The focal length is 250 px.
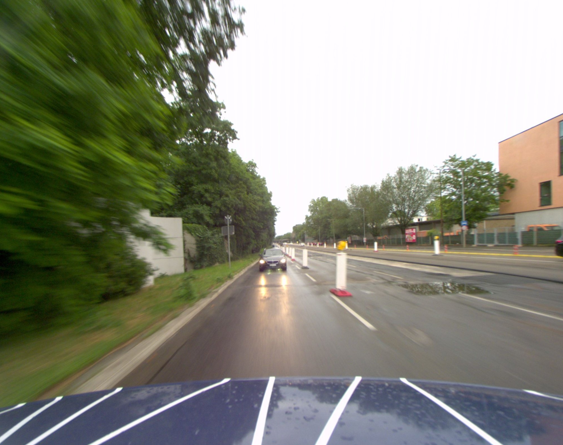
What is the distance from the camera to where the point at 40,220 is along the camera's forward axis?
3256 millimetres

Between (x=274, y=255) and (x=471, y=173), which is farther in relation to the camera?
(x=471, y=173)

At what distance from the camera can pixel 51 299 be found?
4.72 m

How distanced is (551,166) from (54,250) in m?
44.5

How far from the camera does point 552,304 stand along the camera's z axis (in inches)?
252

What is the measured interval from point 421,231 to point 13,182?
63.9 m

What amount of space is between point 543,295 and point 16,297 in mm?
12401

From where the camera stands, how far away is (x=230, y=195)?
83.1ft

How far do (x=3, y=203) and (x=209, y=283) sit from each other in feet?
27.7

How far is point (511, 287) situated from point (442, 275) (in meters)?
3.56

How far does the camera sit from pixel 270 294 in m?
8.67

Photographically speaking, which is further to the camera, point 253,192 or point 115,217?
point 253,192

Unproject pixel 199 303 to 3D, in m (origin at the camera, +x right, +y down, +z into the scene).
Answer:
(-2.32, 2.27, 6.86)

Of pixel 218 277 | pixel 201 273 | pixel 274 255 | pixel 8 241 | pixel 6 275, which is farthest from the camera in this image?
pixel 274 255

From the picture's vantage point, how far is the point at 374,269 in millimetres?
15586

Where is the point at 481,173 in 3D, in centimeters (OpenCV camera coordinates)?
(2693, -633, 3635)

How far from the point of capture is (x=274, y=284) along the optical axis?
10924mm

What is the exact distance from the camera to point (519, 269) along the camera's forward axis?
37.8ft

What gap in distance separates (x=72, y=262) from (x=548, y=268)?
17.0m

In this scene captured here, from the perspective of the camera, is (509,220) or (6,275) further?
(509,220)

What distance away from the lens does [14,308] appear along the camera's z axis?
13.5 feet

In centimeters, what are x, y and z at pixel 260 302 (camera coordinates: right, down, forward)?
(-64, 240, 741)

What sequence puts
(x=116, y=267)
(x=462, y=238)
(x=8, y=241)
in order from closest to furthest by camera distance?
(x=8, y=241)
(x=116, y=267)
(x=462, y=238)
